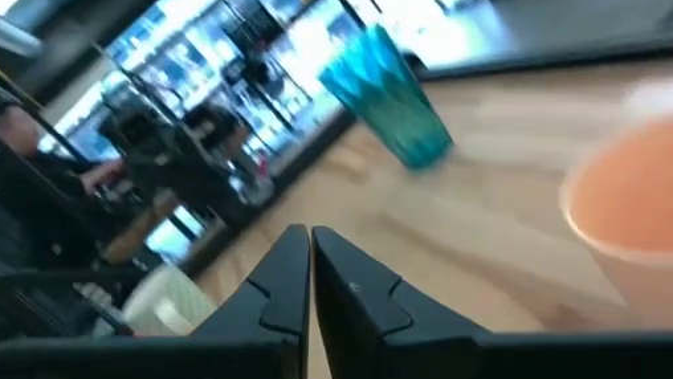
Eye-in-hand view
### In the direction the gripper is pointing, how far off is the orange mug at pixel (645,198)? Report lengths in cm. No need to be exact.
Approximately 9 centimetres.

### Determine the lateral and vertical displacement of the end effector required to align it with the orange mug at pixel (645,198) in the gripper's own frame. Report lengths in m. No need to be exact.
Right by 0.16 metres and down by 0.03 metres.

